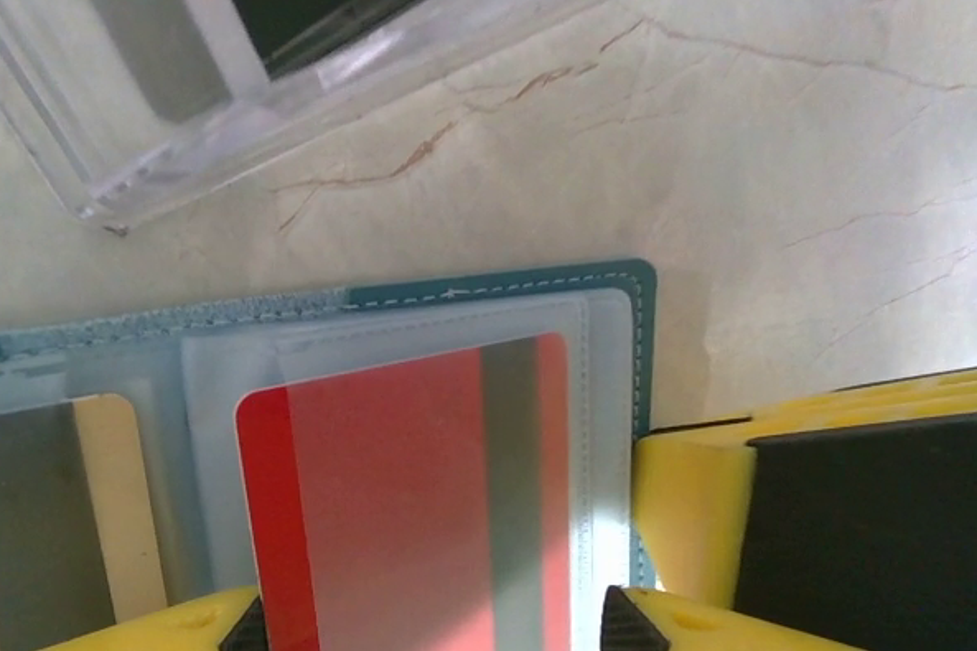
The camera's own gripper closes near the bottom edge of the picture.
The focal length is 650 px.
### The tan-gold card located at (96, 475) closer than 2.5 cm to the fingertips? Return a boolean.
false

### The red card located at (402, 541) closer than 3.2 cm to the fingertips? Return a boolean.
true

